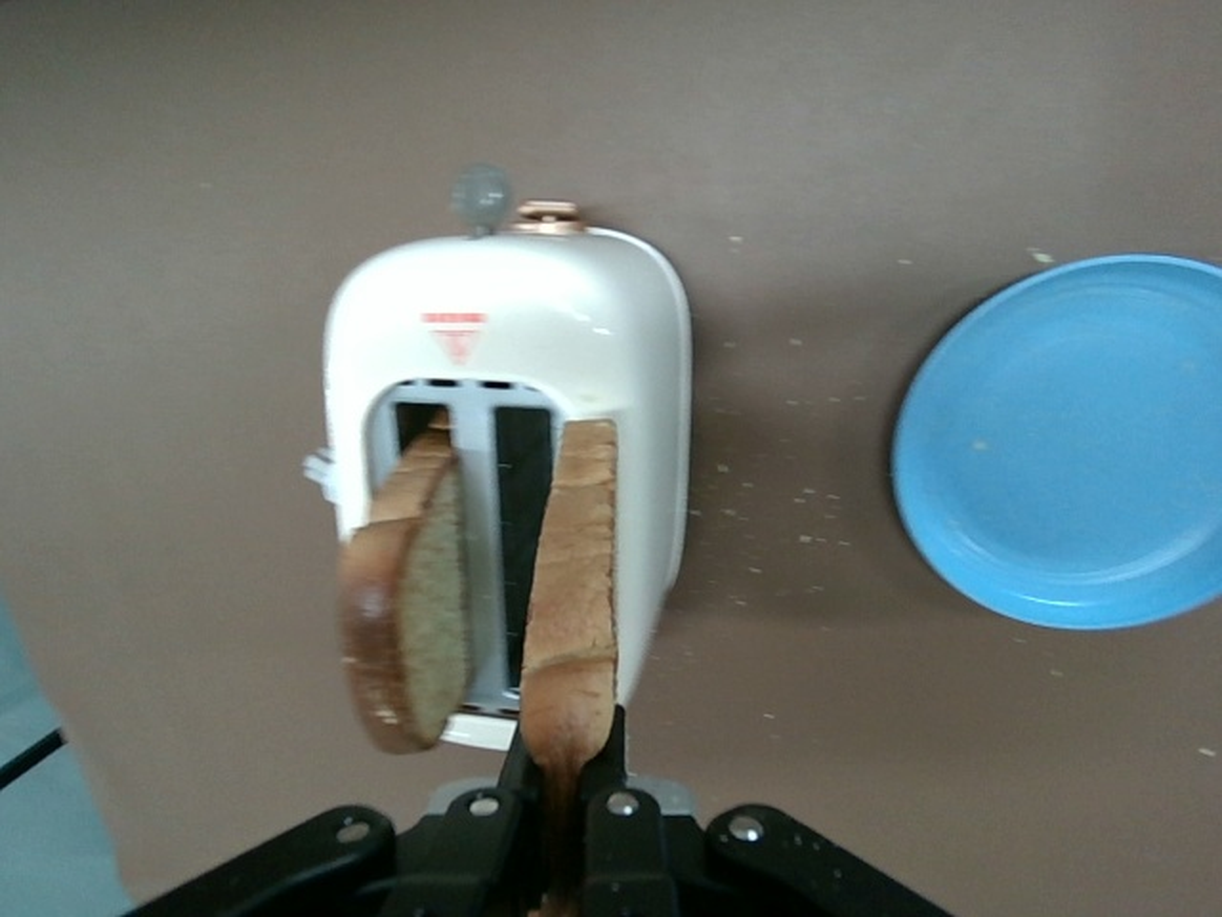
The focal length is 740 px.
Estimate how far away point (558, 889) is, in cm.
12.8
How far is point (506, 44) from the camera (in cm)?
38.9
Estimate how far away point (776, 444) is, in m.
0.428
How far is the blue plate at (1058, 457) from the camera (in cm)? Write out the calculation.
True size ≈ 19.1 cm
Edges: (1057, 268), (1057, 625)
Size in the image = 625 - 268 = 357 px
Distance = focal length · true size / size in the image = 740 · 19.1 / 357 = 39.6 cm
